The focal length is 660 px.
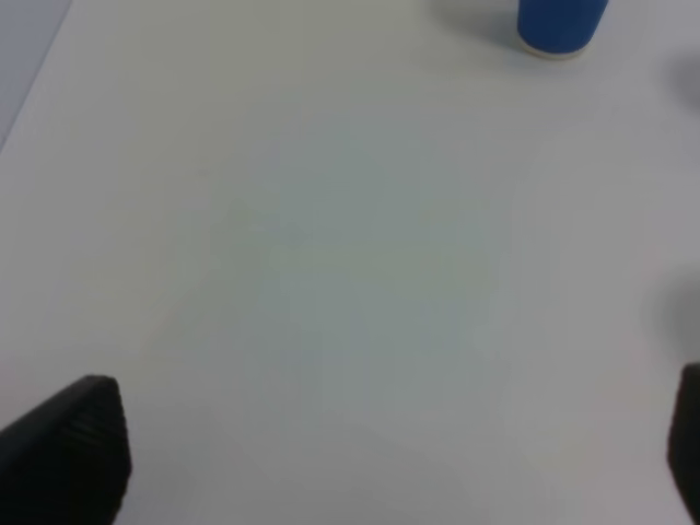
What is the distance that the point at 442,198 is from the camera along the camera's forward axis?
1.311 ft

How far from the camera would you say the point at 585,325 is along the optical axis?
34.7 centimetres

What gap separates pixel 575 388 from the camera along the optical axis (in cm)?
32.6

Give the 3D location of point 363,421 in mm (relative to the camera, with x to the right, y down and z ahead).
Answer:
(4, 74, 315)

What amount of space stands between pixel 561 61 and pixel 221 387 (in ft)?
1.052

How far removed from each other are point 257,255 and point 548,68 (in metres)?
0.244

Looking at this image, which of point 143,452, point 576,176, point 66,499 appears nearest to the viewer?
point 66,499

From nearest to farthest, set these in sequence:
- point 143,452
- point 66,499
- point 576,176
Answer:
point 66,499
point 143,452
point 576,176

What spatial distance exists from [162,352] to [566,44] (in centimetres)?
32.3

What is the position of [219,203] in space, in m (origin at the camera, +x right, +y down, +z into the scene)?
(-0.082, -0.038, 0.399)

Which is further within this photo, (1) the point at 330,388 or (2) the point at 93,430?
(1) the point at 330,388

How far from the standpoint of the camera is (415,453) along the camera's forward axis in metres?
0.306

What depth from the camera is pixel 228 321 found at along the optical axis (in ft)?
1.148

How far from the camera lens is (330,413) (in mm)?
318

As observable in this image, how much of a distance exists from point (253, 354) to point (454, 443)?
109 mm

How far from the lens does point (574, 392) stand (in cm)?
32.5

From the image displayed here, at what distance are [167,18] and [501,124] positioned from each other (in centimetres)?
26.5

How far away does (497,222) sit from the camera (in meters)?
0.388

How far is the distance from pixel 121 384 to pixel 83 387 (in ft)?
0.758

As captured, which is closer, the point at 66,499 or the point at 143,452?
the point at 66,499

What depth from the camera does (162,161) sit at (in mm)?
421

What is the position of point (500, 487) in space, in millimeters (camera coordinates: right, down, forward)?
(64, 98, 297)

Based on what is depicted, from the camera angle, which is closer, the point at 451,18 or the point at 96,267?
the point at 96,267
